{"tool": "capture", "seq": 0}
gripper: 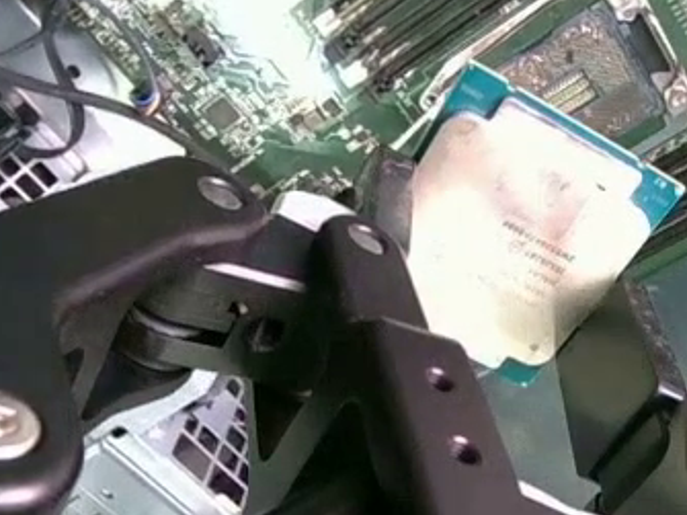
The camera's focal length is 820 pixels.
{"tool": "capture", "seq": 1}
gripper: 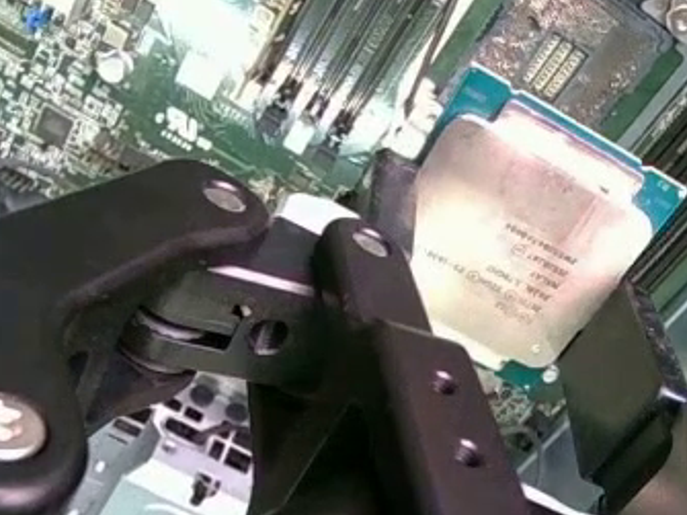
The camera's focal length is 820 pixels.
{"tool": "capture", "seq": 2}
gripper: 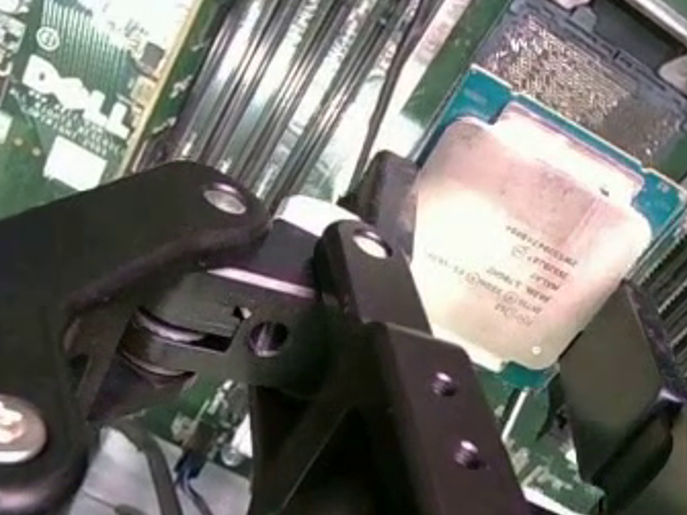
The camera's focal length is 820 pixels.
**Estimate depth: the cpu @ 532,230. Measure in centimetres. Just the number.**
14.7

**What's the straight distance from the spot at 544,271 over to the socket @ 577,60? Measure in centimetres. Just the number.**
5.6

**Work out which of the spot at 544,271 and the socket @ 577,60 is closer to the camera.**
spot at 544,271

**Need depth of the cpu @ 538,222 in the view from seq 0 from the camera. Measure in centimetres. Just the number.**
14.6

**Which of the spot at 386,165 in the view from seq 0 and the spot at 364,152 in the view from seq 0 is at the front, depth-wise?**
spot at 386,165 in the view from seq 0

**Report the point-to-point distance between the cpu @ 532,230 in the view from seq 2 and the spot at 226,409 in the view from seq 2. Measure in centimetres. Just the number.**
13.5

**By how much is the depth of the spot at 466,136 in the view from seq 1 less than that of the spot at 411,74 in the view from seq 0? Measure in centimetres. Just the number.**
18.6

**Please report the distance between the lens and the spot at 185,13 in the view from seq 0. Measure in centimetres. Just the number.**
33.0

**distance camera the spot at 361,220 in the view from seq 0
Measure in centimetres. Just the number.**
12.3

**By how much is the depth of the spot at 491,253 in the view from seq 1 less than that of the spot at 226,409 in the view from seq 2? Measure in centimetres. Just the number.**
10.1

